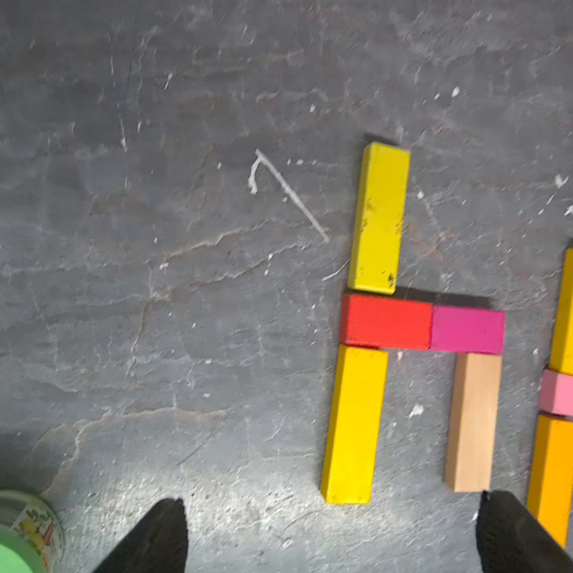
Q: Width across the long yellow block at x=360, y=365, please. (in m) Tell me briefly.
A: Somewhere near 0.032 metres.
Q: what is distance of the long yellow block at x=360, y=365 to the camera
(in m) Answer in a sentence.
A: The camera is 0.281 metres from the long yellow block at x=360, y=365.
